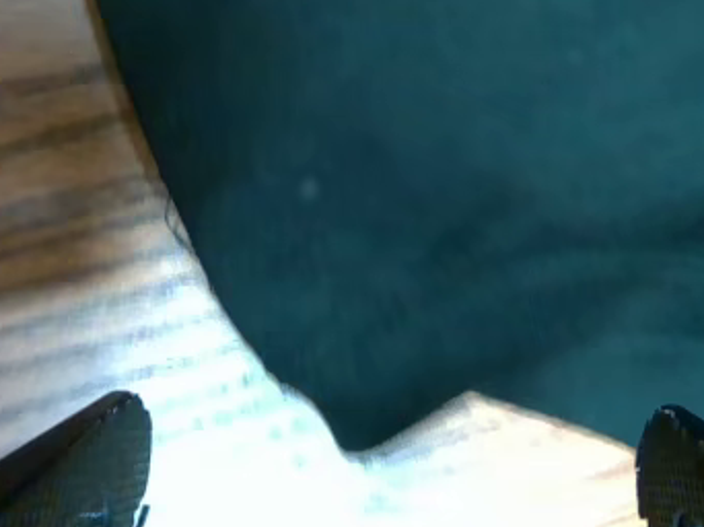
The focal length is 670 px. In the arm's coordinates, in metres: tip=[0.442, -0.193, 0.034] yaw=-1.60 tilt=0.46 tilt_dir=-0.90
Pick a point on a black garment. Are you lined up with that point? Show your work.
Black garment: pixel (565, 68)
Where the gripper would land: (321, 328)
Gap right in the picture ≈ 0.054 m
Gap up in the picture ≈ 0.052 m
Picture right, in the arm's axes = (cos(yaw), sin(yaw)) = (cos(-1.60), sin(-1.60)) = (-0.029, -1.000)
Picture up, in the arm's axes = (-sin(yaw), cos(yaw)) = (1.000, -0.029)
Move = gap right × picture right + gap up × picture up = 0.054 × (-0.029, -1.000) + 0.052 × (1.000, -0.029) = (0.050, -0.056) m
New position = tip + move = (0.442, -0.193) + (0.050, -0.056) = (0.492, -0.249) m
Distance to move = √(0.050² + (-0.056)²) = 0.075 m
Lined up (within 0.02 m)? 0.075 ≥ 0.02, so no
